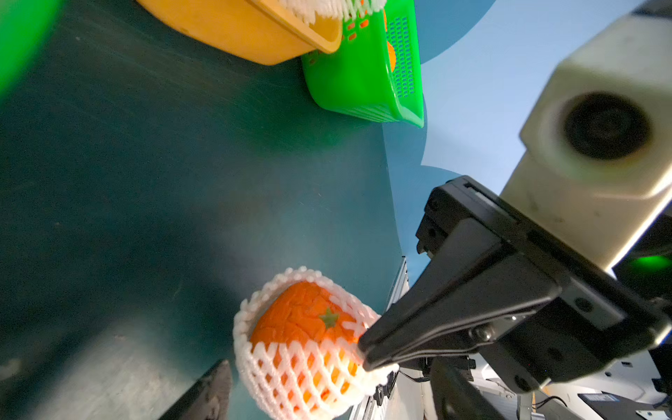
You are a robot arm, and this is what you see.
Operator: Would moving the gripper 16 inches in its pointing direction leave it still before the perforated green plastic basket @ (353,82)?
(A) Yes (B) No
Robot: (B) No
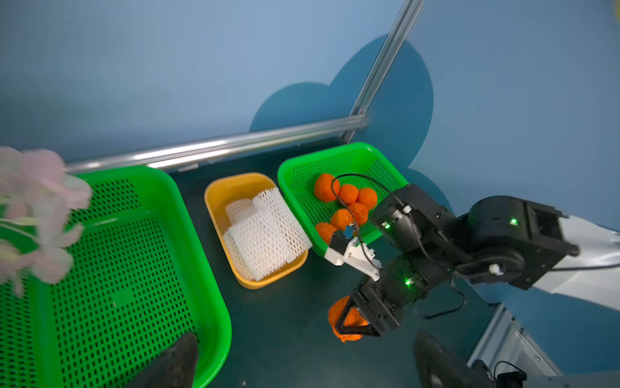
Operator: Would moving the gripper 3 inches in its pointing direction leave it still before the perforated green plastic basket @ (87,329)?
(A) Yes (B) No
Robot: (A) Yes
